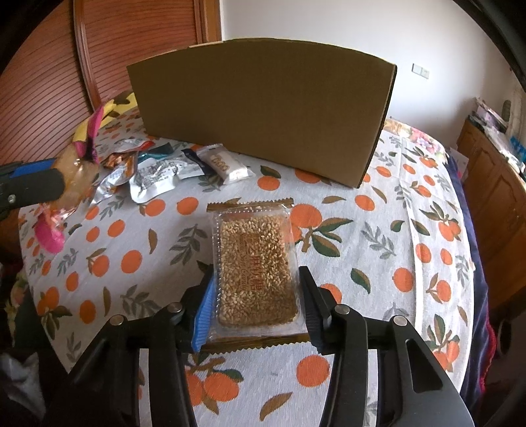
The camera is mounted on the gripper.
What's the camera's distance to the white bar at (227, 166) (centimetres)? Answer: Looks like 17.9 cm.
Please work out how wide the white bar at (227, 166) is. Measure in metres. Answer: roughly 0.023 m
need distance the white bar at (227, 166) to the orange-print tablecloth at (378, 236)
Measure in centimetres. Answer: They're about 14.6 cm apart.
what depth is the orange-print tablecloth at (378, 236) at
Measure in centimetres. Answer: Roughly 14.6 cm.
